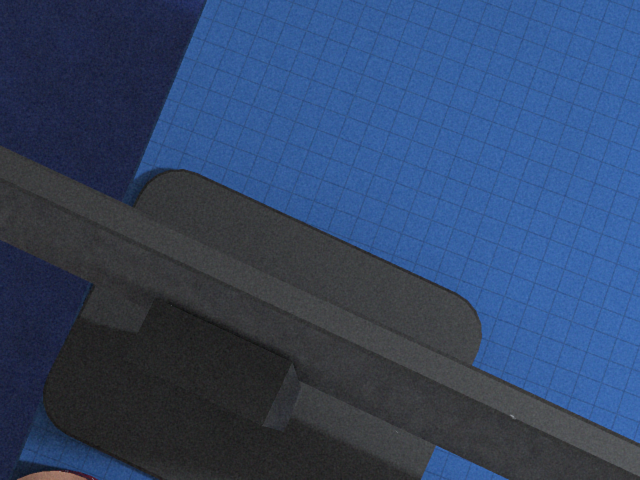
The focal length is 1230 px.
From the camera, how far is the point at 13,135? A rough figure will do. The point at 13,135 sits 161 cm from the camera.
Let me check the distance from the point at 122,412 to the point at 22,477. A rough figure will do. Measured in 3D, the distance from the point at 122,412 to the point at 22,477 is 7 cm.
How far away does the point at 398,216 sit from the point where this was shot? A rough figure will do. The point at 398,216 is at a depth of 74 cm.
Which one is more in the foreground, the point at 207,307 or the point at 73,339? From the camera's viewpoint, the closer of the point at 207,307 and the point at 73,339 is the point at 207,307.
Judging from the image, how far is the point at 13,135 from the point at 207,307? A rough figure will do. The point at 13,135 and the point at 207,307 sit about 128 cm from each other.
